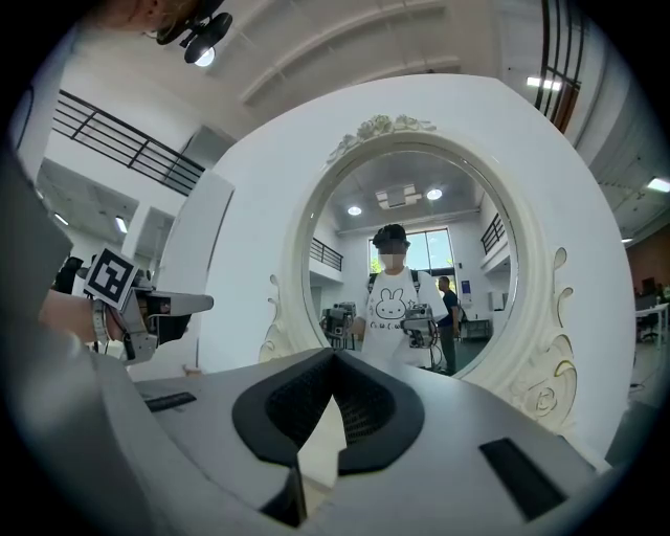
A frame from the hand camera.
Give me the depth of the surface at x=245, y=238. 0.611 m.
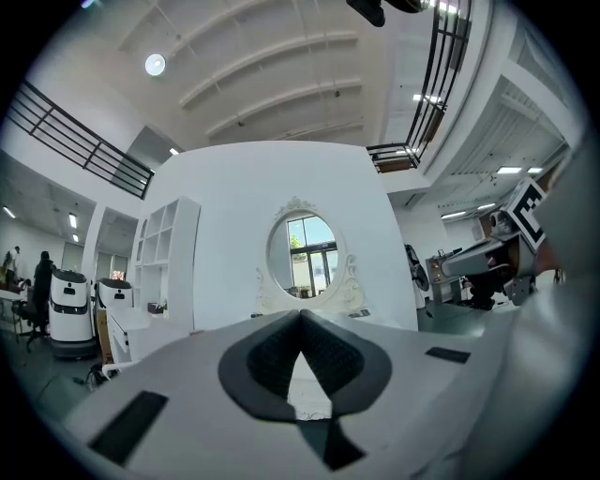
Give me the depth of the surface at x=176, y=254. 0.980 m.
